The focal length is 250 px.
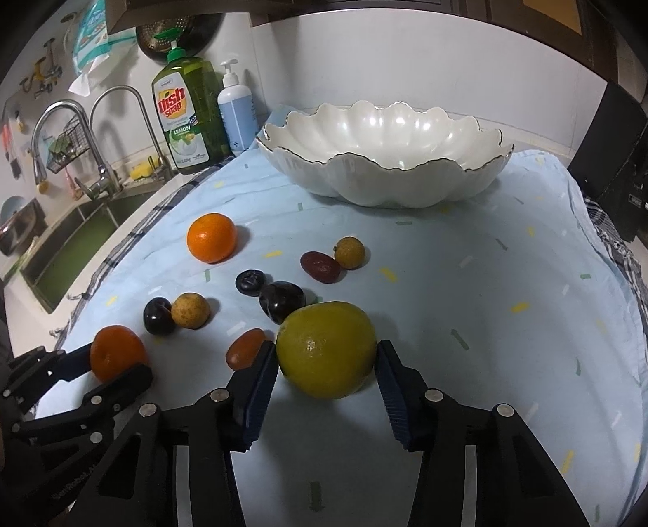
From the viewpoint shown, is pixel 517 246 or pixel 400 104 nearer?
pixel 517 246

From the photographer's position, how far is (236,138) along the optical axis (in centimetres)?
38.9

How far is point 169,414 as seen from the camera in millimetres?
63

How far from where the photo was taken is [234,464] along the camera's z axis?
3.62 inches

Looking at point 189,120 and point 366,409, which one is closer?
point 366,409

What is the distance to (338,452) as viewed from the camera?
0.312 ft

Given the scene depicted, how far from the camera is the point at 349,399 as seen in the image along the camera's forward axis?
4.51 inches

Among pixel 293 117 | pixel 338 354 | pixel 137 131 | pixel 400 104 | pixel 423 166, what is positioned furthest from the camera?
pixel 137 131

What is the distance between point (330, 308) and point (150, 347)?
0.141 metres

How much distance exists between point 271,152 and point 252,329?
0.540 ft

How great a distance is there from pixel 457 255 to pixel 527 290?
0.064 m

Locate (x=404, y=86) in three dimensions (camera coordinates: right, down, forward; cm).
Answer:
(12.9, -29.1, 32.6)

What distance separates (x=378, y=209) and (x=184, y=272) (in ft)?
0.607

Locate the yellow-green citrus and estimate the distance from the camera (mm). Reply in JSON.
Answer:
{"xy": [327, 349], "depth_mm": 97}

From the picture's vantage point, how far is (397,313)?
149 mm

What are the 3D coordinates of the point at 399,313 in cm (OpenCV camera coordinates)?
(4.6, 3.0, 14.9)

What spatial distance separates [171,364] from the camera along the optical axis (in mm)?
137

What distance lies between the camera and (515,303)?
13.8 centimetres
